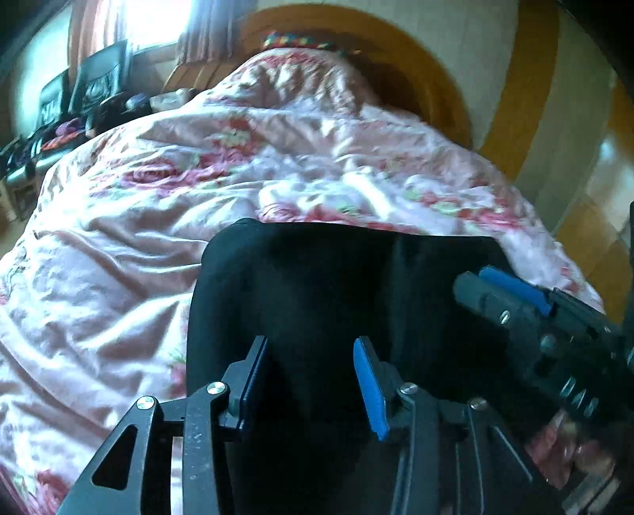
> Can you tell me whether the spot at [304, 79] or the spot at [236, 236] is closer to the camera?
spot at [236, 236]
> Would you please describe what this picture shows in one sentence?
Black grippers with blue parts are in front of a dark piece of fabric and a bed with a pink floral cover, in a room with a curved wooden headboard, chairs and a bright window.
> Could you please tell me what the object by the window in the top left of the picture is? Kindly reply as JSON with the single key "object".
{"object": "chair"}
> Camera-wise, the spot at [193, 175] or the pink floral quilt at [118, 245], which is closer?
pink floral quilt at [118, 245]
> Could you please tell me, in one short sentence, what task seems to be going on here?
A dark piece of fabric seems to be being handled with grippers, perhaps to fold or lay it out.
